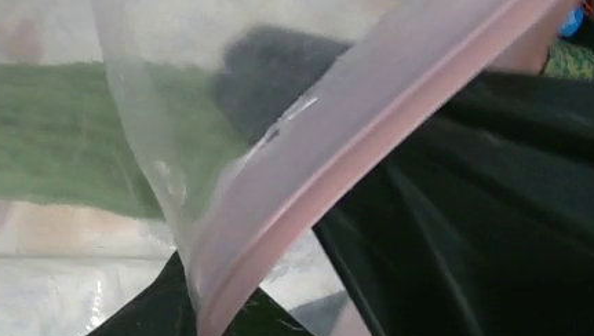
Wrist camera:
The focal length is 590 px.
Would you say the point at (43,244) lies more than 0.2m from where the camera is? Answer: yep
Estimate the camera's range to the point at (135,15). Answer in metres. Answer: 0.353m
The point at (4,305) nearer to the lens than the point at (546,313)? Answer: nope
